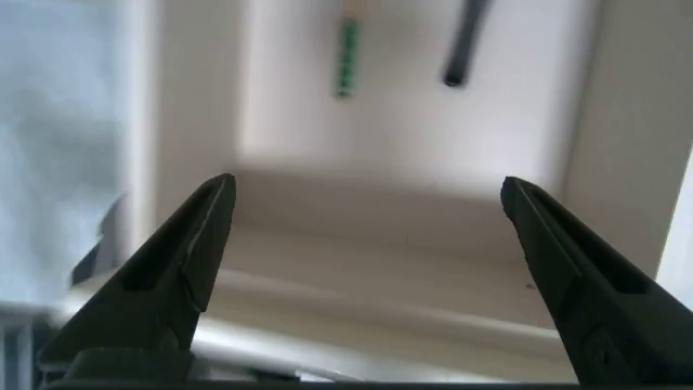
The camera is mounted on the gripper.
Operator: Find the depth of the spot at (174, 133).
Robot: 27.7 cm
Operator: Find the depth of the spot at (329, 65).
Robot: 35.8 cm
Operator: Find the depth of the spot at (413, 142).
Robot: 36.1 cm
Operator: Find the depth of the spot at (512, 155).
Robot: 34.7 cm
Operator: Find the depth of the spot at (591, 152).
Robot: 30.7 cm
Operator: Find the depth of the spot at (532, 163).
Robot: 34.5 cm
